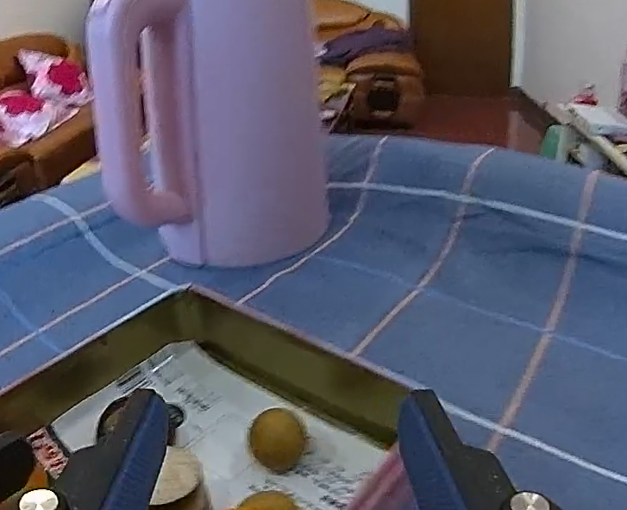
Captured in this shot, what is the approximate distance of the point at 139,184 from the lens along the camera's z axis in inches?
12.14

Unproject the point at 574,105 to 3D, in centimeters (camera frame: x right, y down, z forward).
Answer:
(112.6, -63.6, 201.3)

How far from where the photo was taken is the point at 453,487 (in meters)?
0.085

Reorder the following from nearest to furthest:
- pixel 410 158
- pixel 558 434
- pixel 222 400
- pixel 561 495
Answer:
pixel 561 495
pixel 558 434
pixel 222 400
pixel 410 158

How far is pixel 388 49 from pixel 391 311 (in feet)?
10.944

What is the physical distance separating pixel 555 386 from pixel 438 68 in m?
4.218

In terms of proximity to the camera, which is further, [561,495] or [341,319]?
[341,319]

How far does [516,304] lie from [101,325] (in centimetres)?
26.6

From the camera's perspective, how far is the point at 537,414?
0.793ft

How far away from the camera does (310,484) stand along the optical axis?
0.213 m

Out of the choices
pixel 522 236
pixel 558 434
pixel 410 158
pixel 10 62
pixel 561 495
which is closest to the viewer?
pixel 561 495

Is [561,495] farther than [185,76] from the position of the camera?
No

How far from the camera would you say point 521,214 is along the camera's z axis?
35.7 centimetres

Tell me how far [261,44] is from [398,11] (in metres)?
4.040

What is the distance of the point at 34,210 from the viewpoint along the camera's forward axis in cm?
40.8

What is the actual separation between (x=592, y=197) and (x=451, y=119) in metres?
3.415

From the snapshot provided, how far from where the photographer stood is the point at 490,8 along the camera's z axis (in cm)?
379.1

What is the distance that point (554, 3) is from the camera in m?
3.046

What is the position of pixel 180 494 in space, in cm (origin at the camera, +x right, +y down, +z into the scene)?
(-4.8, 8.9, 17.7)

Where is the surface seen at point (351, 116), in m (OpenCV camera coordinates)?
(0.227, -0.810, 3.025)

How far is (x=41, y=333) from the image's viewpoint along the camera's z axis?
0.306 meters

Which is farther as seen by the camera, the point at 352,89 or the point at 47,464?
the point at 352,89

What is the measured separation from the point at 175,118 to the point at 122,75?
5.7 cm
